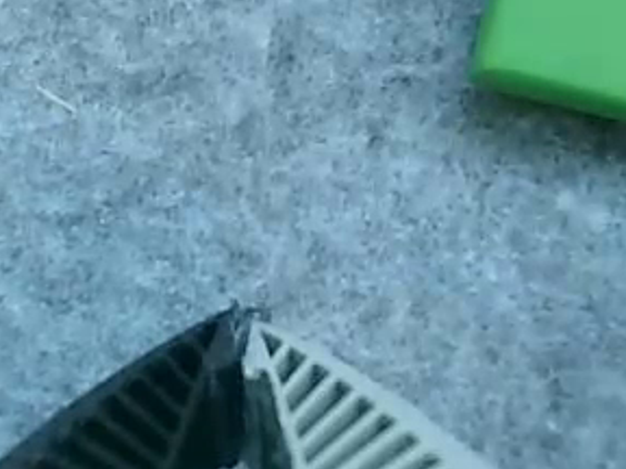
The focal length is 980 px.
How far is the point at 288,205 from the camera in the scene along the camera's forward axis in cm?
13.3

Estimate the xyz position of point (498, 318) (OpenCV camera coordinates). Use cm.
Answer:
(2.5, 1.1, 13.3)

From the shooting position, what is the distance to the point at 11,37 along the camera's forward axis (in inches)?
5.26

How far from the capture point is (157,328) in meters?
0.133

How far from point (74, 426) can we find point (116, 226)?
0.037 meters

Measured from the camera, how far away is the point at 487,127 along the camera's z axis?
0.440 feet

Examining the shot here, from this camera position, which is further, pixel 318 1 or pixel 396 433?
pixel 318 1

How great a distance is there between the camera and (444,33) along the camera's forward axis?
0.441 feet

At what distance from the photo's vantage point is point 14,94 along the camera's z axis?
0.133 meters

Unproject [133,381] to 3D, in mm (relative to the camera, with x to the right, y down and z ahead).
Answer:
(-20, 17, 111)

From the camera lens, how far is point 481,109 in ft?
0.440

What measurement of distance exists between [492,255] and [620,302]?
1.8cm

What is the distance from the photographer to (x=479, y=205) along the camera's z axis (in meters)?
0.134

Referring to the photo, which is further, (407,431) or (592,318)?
(592,318)

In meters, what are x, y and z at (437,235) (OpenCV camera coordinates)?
(0.017, 0.000, 0.133)

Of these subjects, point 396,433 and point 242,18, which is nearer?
point 396,433

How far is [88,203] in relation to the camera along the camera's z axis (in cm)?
13.3

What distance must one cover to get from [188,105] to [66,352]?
3.7cm

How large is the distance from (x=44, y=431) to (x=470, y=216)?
63 mm

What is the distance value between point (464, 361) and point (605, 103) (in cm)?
3.9
